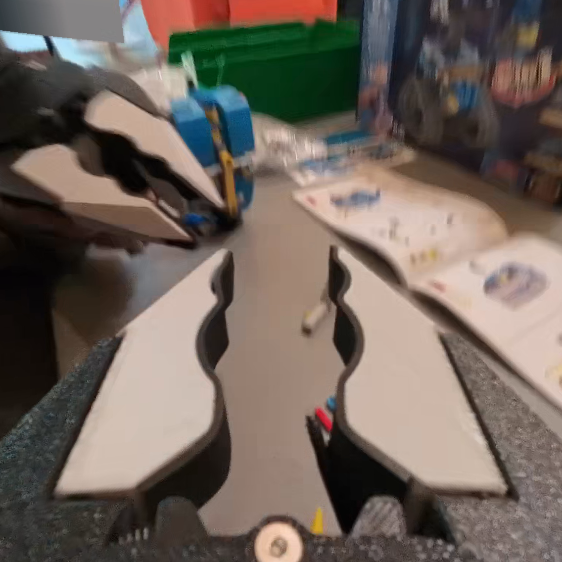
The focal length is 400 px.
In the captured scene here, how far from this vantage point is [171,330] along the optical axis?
0.094 metres

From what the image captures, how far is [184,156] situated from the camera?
0.643 ft

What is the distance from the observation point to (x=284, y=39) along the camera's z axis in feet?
2.358

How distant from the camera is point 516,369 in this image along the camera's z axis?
0.842 feet

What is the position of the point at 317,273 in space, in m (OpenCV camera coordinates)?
(0.031, -0.005, 0.340)

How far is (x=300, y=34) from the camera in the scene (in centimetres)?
73.0

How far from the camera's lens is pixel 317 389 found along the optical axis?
0.826 ft

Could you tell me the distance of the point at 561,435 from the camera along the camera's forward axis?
224mm

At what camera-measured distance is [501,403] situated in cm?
7.5

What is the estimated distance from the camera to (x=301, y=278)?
335mm

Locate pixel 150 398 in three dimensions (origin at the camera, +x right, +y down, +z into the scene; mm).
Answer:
(-25, 23, 77)
